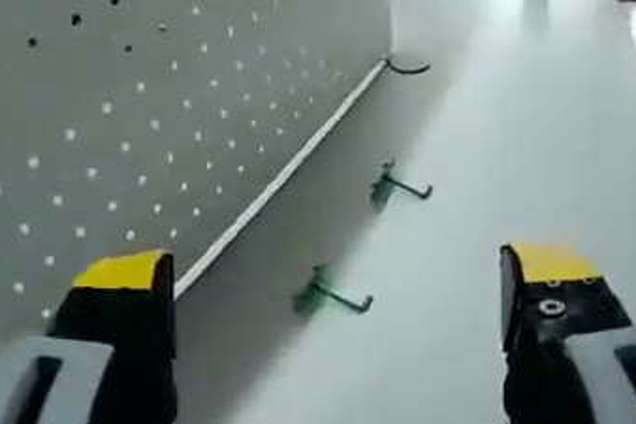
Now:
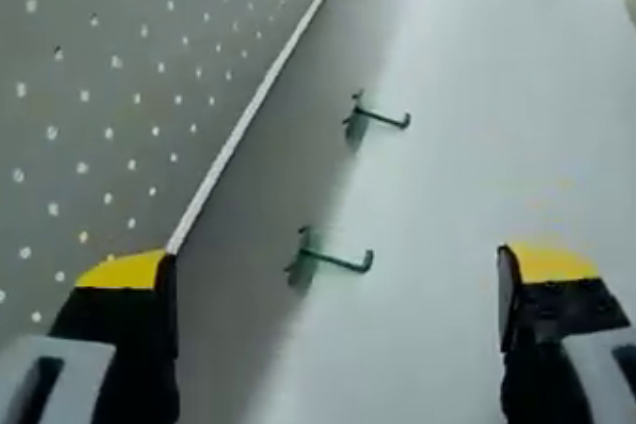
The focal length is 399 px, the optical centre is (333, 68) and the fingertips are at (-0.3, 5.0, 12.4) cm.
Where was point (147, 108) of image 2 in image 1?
[180, 165]
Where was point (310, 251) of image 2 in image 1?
[320, 286]
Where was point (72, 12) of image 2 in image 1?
[157, 59]
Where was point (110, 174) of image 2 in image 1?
[136, 214]
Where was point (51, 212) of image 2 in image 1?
[78, 233]
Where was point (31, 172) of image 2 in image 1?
[68, 199]
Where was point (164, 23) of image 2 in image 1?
[231, 79]
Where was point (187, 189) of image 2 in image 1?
[205, 240]
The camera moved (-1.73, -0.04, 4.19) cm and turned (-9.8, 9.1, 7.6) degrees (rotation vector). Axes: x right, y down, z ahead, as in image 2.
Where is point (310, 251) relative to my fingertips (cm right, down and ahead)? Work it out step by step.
In image 1: (320, 286)
Lens distortion: too large to triangulate
Estimated depth: about 21.7 cm
Right of the camera: about -1.3 cm
Down from the camera: about 10.8 cm
From the fingertips = (right, down, depth) - fingertips = (-1.3, 10.8, 21.7) - (-0.3, 5.0, 12.4) = (-1.0, 5.8, 9.3) cm
Between the fingers? no
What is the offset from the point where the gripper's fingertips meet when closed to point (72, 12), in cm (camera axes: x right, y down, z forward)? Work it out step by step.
In image 1: (157, 59)
Lens distortion: too large to triangulate
Estimated depth: about 15.0 cm
Right of the camera: about -11.7 cm
Down from the camera: about -2.5 cm
From the fingertips = (right, down, depth) - fingertips = (-11.7, -2.5, 15.0) - (-0.3, 5.0, 12.4) = (-11.4, -7.5, 2.6) cm
Between the fingers? no
